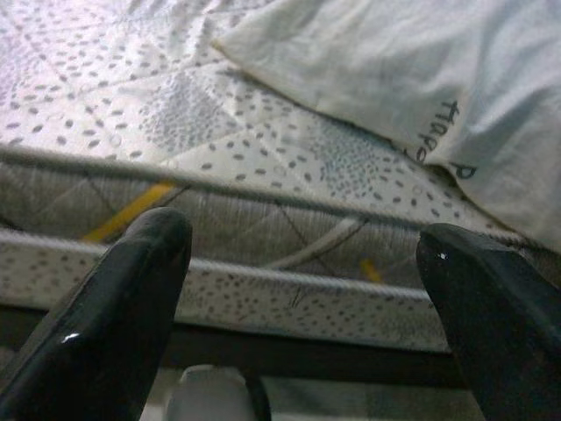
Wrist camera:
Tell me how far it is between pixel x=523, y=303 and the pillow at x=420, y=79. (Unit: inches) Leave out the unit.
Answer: 9.5
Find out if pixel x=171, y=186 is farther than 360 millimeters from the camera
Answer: No.
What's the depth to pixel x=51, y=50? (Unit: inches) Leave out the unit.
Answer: 12.3
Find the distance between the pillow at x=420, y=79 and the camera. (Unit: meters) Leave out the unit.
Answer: 0.265
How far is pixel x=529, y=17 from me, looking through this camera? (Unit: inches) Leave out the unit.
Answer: 9.5
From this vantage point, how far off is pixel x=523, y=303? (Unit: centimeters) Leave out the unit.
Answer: 6.1
